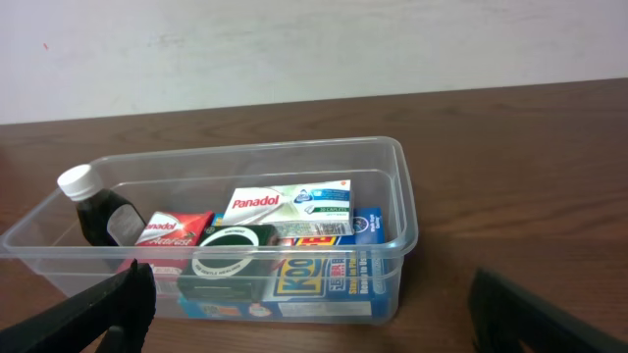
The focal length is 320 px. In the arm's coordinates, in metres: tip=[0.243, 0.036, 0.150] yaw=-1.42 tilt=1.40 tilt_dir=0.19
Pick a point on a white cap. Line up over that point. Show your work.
White cap: pixel (79, 181)
Where the gripper would land: below the image
Gap right in the image: about -0.219 m
Gap up in the image: about 0.168 m
Image right, in the arm's axes = (cos(yaw), sin(yaw)) = (cos(-1.42), sin(-1.42)) = (0.150, -0.989)
Image up, in the arm's axes = (-sin(yaw), cos(yaw)) = (0.989, 0.150)
Move = gap right * image right + gap up * image up = -0.219 * (0.150, -0.989) + 0.168 * (0.989, 0.150) = (0.133, 0.242) m
Goal = tip + move = (0.243, 0.036) + (0.133, 0.242) = (0.376, 0.278) m
Length of the move = sqrt(0.133^2 + 0.242^2) = 0.276 m
Already lined up (within 0.02 m)? 0.276 >= 0.02, so no
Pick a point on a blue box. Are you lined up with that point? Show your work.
Blue box: pixel (306, 294)
Where the gripper would land: below the image
Gap right in the image: about -0.028 m
Gap up in the image: about 0.084 m
Image right, in the arm's axes = (cos(yaw), sin(yaw)) = (cos(-1.42), sin(-1.42)) = (0.150, -0.989)
Image up, in the arm's axes = (-sin(yaw), cos(yaw)) = (0.989, 0.150)
Move = gap right * image right + gap up * image up = -0.028 * (0.150, -0.989) + 0.084 * (0.989, 0.150) = (0.079, 0.040) m
Goal = tip + move = (0.243, 0.036) + (0.079, 0.040) = (0.322, 0.076) m
Length of the move = sqrt(0.079^2 + 0.040^2) = 0.089 m
Lined up (within 0.02 m)? 0.089 >= 0.02, so no
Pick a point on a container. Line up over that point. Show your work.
Container: pixel (183, 180)
Where the gripper would land: below the image
Gap right in the image: about -0.160 m
Gap up in the image: about 0.220 m
Image right, in the arm's axes = (cos(yaw), sin(yaw)) = (cos(-1.42), sin(-1.42)) = (0.150, -0.989)
Image up, in the arm's axes = (-sin(yaw), cos(yaw)) = (0.989, 0.150)
Move = gap right * image right + gap up * image up = -0.160 * (0.150, -0.989) + 0.220 * (0.989, 0.150) = (0.194, 0.191) m
Goal = tip + move = (0.243, 0.036) + (0.194, 0.191) = (0.437, 0.227) m
Length of the move = sqrt(0.194^2 + 0.191^2) = 0.272 m
Already lined up (within 0.02 m)? 0.272 >= 0.02, so no
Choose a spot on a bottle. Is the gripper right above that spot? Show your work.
Bottle: pixel (110, 219)
Where the gripper would land: below the image
Gap right in the image: about -0.215 m
Gap up in the image: about 0.165 m
Image right, in the arm's axes = (cos(yaw), sin(yaw)) = (cos(-1.42), sin(-1.42)) = (0.150, -0.989)
Image up, in the arm's axes = (-sin(yaw), cos(yaw)) = (0.989, 0.150)
Move = gap right * image right + gap up * image up = -0.215 * (0.150, -0.989) + 0.165 * (0.989, 0.150) = (0.131, 0.237) m
Goal = tip + move = (0.243, 0.036) + (0.131, 0.237) = (0.374, 0.273) m
Length of the move = sqrt(0.131^2 + 0.237^2) = 0.271 m
Lined up (within 0.02 m)? 0.271 >= 0.02, so no
